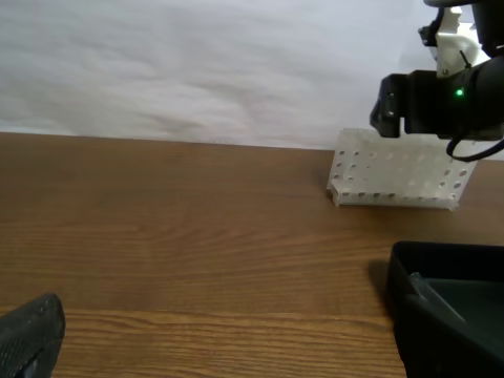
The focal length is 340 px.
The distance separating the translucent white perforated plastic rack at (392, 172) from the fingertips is 42.7cm.
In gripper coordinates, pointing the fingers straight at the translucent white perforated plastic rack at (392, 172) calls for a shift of 21.2cm right and 10.7cm down.
